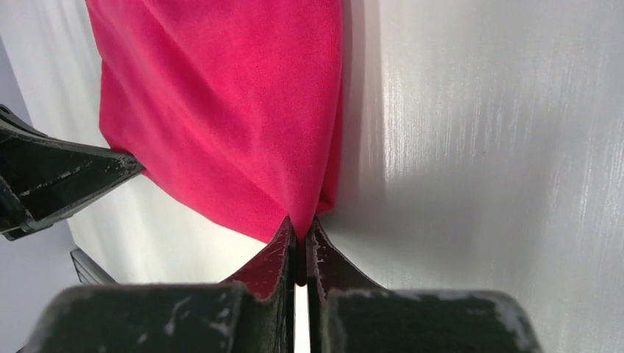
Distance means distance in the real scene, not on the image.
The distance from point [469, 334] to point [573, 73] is 7.8 cm.
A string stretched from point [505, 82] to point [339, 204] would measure 7.6 cm.
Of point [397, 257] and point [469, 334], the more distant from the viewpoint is point [397, 257].
